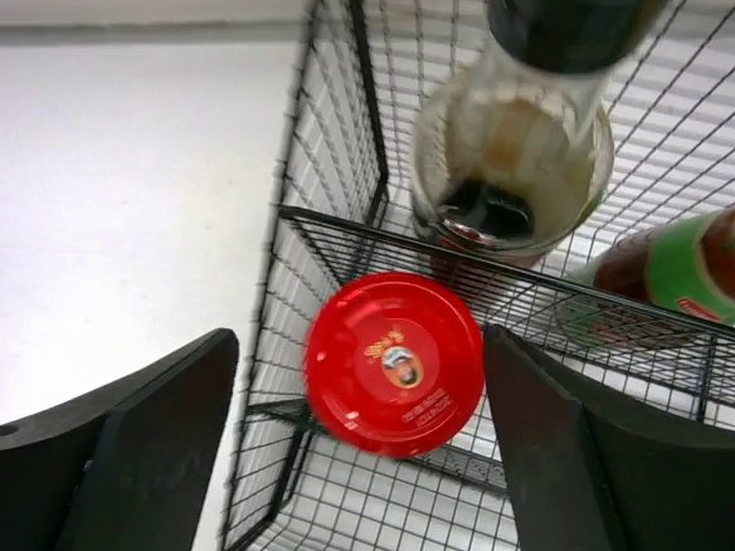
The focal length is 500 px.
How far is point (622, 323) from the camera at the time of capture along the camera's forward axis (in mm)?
199

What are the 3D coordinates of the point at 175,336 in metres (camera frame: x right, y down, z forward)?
(-0.141, 0.045, 0.367)

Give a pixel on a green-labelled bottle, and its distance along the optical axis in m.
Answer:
(689, 269), 0.163 m

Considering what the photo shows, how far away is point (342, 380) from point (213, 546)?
231mm

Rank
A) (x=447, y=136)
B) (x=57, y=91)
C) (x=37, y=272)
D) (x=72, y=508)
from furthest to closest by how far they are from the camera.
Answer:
(x=57, y=91), (x=37, y=272), (x=447, y=136), (x=72, y=508)

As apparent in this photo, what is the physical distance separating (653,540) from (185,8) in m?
0.483

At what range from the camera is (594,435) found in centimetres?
7.3

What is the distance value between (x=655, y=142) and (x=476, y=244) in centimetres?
27.9

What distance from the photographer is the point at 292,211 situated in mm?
171

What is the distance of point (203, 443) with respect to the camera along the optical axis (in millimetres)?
121

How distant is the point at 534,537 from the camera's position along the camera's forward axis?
10.1 cm

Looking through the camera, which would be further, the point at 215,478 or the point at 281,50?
the point at 281,50

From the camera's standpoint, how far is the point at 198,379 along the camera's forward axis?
11.8cm

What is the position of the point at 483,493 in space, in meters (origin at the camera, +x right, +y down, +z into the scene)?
(0.075, 0.141, 0.319)

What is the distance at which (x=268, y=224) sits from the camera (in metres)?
0.378

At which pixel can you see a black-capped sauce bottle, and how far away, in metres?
(512, 156), 0.137 metres

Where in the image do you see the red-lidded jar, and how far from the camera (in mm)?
[393, 364], 178 mm

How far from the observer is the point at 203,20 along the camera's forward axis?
1.417 feet

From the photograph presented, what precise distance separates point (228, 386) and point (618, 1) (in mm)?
126

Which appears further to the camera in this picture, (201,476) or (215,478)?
(215,478)
